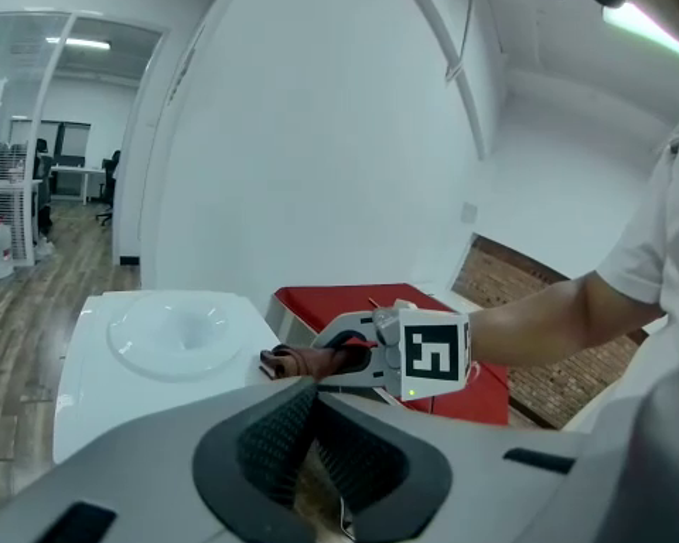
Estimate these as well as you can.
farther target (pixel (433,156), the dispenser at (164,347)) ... pixel (433,156)
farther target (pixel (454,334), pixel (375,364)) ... pixel (375,364)
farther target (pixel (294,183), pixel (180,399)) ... pixel (294,183)
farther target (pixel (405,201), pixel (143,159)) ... pixel (143,159)
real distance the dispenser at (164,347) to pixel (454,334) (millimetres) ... 314
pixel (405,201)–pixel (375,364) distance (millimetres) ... 1006
